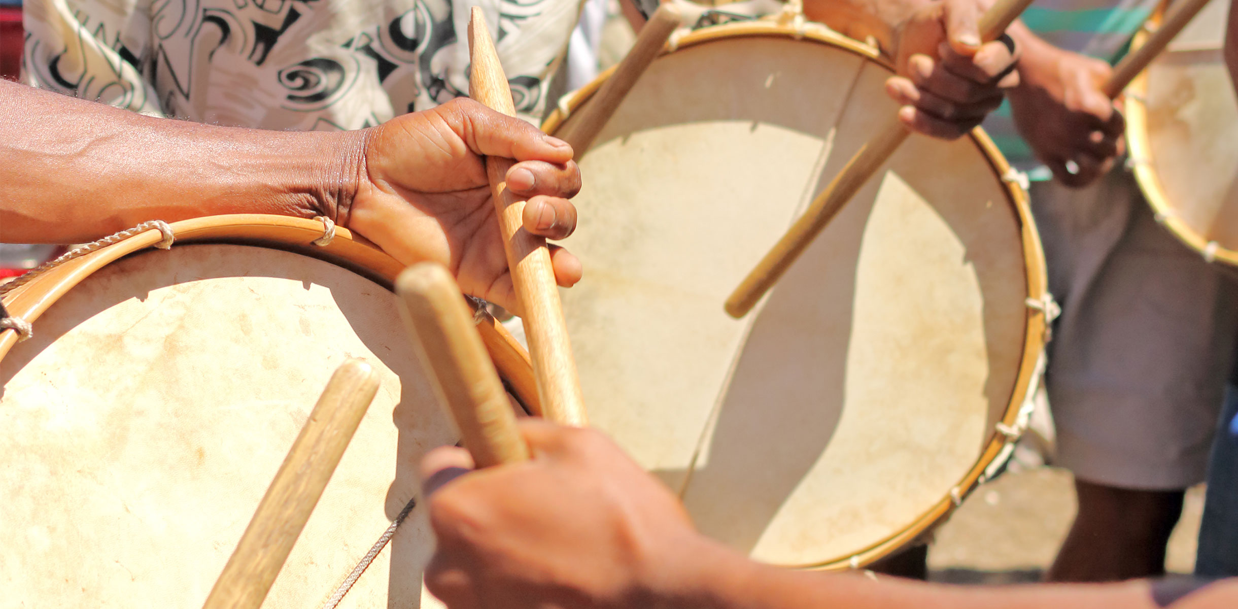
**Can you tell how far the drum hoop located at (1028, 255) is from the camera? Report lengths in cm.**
Close to 80.5 centimeters.

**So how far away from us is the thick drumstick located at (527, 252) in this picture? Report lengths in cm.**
About 59.2 centimeters.

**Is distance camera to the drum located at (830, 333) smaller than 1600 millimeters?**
Yes

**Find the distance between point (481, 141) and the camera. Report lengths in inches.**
Around 24.3 inches.

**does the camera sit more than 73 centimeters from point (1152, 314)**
Yes

